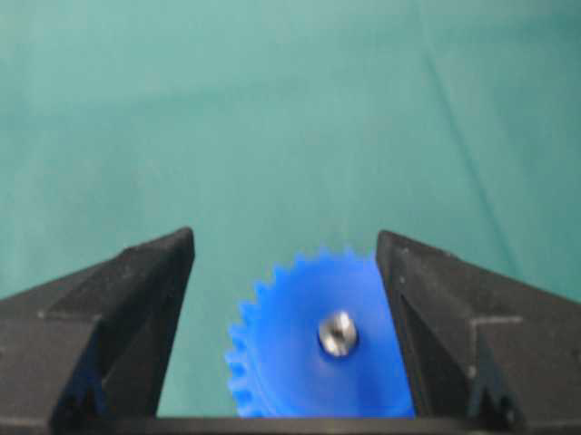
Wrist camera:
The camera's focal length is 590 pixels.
The shaft near (339,333) or the point at (433,237), which one's closer?
shaft near (339,333)
The point at (443,286) or the point at (279,377), which one's closer?
point at (443,286)
The point at (407,340) or the point at (278,188), which one's closer?
point at (407,340)
The point at (106,341) or the point at (320,214), which one's closer?
point at (106,341)
How far would I have to move to get from the point at (279,377) to the shaft near (339,333) in a straight line? In meters, please. Digits only.
0.023
